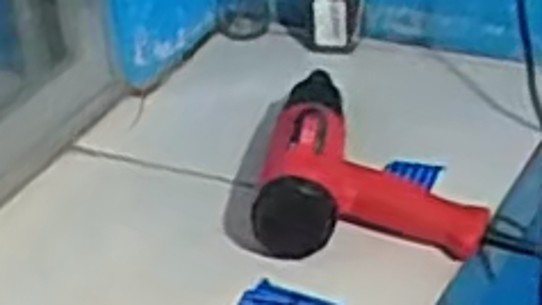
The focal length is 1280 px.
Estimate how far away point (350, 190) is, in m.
1.09
